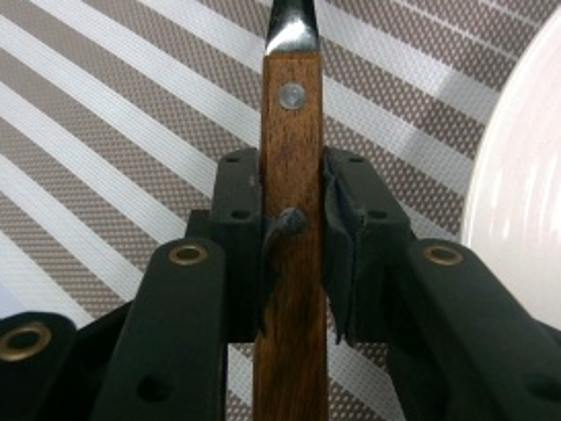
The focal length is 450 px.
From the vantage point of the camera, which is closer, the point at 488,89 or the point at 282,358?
the point at 282,358

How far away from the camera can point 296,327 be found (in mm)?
97

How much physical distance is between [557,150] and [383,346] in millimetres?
70

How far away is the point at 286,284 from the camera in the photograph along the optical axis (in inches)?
3.91

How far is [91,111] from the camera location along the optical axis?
6.58 inches

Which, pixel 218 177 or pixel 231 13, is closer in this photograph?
pixel 218 177

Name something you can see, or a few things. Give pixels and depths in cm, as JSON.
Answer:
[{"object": "fork", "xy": [292, 175], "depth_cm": 10.6}]

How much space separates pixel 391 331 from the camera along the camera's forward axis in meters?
0.084

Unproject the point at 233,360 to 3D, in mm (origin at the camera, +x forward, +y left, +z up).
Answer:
(140, 15, -47)

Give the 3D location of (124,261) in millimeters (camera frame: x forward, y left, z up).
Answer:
(153, 55, -18)

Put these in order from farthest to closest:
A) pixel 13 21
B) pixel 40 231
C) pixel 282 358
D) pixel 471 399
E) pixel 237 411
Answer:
1. pixel 13 21
2. pixel 40 231
3. pixel 237 411
4. pixel 282 358
5. pixel 471 399

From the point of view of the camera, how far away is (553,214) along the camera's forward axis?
111mm

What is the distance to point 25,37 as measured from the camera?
180 millimetres

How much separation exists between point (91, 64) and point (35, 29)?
0.112 feet

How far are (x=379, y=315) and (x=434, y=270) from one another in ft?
0.058

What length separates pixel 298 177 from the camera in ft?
0.346

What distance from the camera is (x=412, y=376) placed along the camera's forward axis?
0.252 feet

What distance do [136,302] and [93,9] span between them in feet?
0.516
